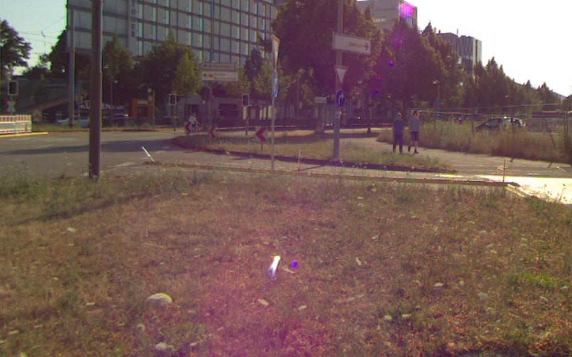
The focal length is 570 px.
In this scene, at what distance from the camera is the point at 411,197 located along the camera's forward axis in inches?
328

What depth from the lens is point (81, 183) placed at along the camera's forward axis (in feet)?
30.4

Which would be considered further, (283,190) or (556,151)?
(556,151)

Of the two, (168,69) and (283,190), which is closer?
(283,190)

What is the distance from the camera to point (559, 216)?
7.22 meters

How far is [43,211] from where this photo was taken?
7.32 m

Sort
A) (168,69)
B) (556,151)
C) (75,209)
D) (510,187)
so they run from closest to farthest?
1. (75,209)
2. (510,187)
3. (556,151)
4. (168,69)

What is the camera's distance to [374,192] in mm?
8725

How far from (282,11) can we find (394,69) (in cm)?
2014

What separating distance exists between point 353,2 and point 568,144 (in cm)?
2964

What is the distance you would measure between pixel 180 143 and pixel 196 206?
16737 millimetres

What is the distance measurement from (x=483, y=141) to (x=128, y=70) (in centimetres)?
5924

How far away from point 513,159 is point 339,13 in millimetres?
30538

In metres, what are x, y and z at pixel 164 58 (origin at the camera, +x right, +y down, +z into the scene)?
(-16.77, -16.31, 81.53)

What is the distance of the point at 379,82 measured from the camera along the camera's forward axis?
55.4 m

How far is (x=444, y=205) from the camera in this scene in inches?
296

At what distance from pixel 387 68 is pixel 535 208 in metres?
49.8

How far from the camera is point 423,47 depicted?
61.3 metres

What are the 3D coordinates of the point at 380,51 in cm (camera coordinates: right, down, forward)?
(921, -1187, 5418)

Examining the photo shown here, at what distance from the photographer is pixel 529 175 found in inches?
525

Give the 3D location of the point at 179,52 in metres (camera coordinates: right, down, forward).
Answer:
(-12.41, -14.36, 68.59)

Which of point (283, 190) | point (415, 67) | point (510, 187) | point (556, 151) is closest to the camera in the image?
point (283, 190)

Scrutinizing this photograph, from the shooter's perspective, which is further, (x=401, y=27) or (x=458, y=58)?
(x=458, y=58)
